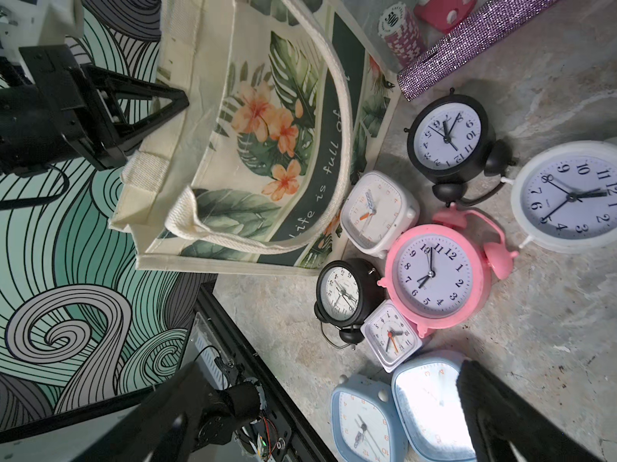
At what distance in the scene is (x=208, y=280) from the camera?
0.71 m

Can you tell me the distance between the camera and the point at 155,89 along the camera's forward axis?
268 mm

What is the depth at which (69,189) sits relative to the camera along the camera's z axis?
1.570ft

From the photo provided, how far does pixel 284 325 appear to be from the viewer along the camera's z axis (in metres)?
0.48

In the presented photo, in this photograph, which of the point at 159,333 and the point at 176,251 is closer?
the point at 176,251

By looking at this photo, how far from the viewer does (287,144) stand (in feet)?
0.80

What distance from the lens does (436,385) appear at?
268mm

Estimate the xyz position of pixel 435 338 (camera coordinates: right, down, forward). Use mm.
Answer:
(150, 117, 295)

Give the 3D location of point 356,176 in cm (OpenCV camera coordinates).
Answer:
(7.0, -7.1, 36.3)

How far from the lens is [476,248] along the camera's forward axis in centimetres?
25.1

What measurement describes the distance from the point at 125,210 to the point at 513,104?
43.6 centimetres

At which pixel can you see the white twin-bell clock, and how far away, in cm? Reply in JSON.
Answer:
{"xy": [570, 196], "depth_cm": 20.5}

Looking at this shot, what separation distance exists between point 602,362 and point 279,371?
0.42 m

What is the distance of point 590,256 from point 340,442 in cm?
33.4

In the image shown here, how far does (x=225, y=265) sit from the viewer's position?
0.29m

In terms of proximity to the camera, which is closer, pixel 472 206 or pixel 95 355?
pixel 472 206

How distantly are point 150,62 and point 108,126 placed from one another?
32.2cm
